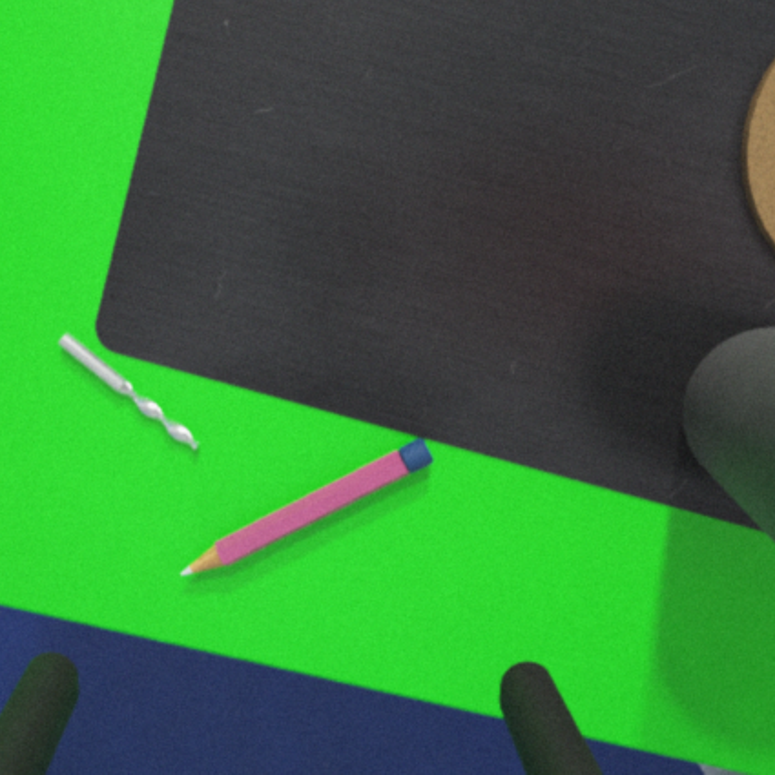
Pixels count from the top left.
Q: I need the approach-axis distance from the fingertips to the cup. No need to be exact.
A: approx. 47 millimeters
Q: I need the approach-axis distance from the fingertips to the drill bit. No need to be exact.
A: approx. 118 millimeters
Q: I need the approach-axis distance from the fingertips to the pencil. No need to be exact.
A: approx. 108 millimeters
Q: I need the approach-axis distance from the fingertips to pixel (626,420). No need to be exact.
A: approx. 114 millimeters
